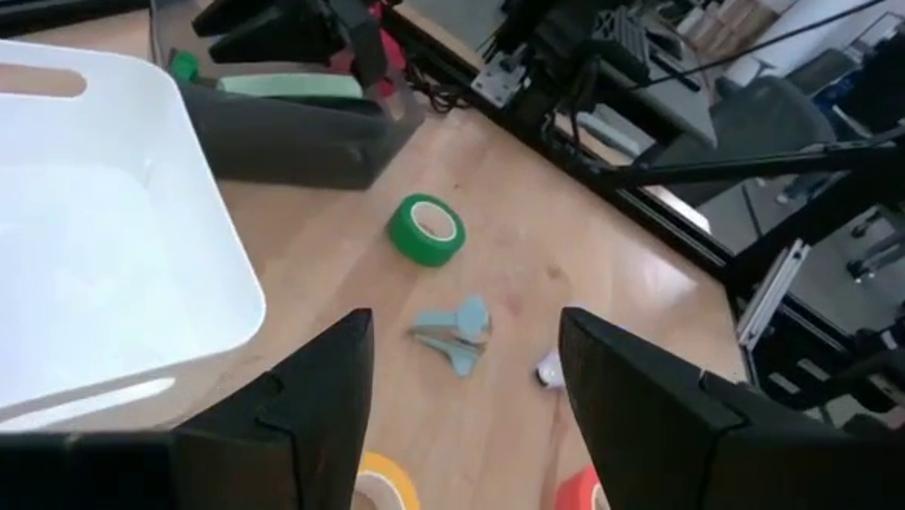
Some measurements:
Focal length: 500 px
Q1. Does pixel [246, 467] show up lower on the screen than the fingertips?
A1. Yes.

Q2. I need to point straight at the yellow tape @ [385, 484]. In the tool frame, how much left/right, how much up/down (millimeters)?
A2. Left: 27 millimeters, then down: 151 millimeters.

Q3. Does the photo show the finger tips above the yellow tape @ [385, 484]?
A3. Yes.

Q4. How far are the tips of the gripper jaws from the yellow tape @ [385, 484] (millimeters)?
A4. 184 millimeters.

